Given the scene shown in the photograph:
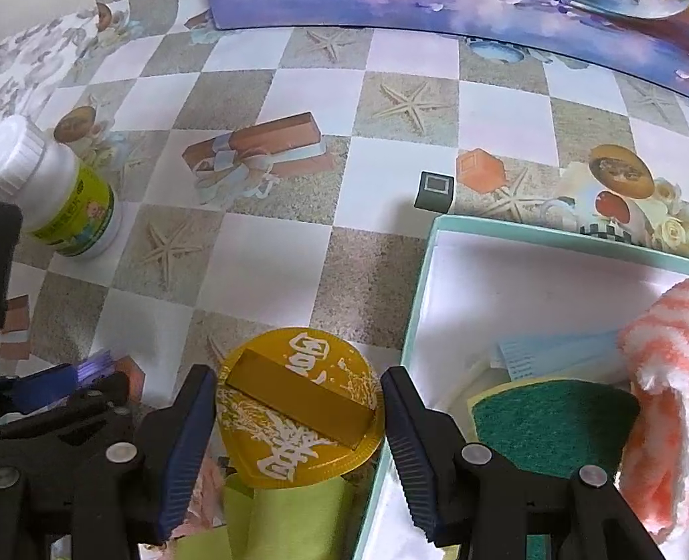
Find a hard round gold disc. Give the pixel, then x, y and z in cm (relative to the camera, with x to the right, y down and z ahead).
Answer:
[284,447], at (-1.6, 4.7, 10.9)

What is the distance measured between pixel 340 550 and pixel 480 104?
0.270 metres

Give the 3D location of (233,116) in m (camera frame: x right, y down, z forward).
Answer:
(-0.075, -0.114, 0.262)

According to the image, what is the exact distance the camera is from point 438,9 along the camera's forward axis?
25.2cm

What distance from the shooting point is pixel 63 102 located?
30.1 centimetres

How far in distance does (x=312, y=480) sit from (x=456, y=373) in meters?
0.106

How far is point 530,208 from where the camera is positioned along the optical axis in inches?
8.56

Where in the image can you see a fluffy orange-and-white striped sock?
(681, 384)

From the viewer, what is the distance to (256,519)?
0.167 m

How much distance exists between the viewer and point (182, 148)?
0.846ft

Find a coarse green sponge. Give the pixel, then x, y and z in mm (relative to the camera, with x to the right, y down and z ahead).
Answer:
(554, 424), at (82, 55, 136)

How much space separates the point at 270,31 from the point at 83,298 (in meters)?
0.253

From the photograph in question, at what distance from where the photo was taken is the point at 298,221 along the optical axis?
23.0 cm

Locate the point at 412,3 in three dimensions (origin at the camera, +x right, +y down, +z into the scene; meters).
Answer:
(0.057, -0.203, 0.253)

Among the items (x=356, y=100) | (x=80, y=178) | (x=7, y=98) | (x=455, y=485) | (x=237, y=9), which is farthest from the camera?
(x=7, y=98)

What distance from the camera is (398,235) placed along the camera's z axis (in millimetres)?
221

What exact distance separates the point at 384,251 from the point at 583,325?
117 mm

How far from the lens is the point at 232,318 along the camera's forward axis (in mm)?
215

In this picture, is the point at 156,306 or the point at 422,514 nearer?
the point at 422,514

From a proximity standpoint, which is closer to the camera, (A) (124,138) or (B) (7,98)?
(A) (124,138)
